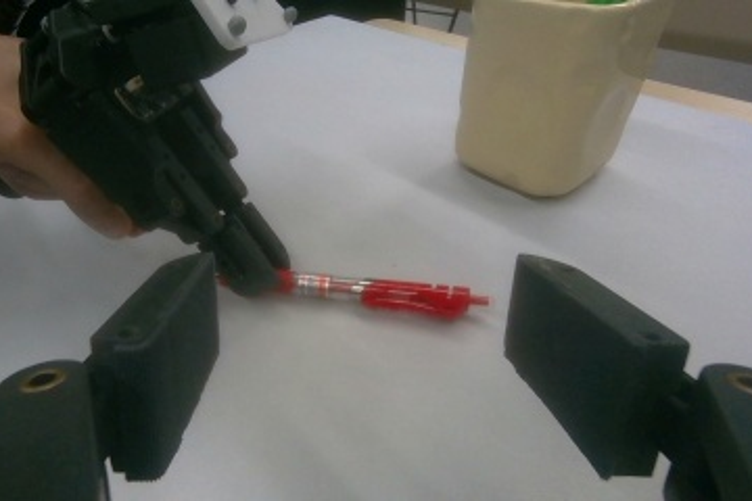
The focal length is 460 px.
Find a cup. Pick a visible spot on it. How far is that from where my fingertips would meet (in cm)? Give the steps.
Where the fingertips would meet: at (356, 277), depth ≈ 11.2 cm
Cup: at (560, 53), depth ≈ 22.3 cm
Ahead = object depth - fingertip depth = 22.3 - 11.2 = 11.1 cm
Right of the fingertips ≈ 11.0 cm
Down from the fingertips ≈ -10.4 cm
Straight-line distance = √(ahead² + right² + down²) = √(11.1² + 11.0² + (-10.4)²) = 18.8 cm
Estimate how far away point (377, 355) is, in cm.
20.6
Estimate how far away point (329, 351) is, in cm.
20.9
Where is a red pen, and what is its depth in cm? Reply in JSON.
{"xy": [443, 301], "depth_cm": 21.2}
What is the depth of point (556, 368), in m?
0.08
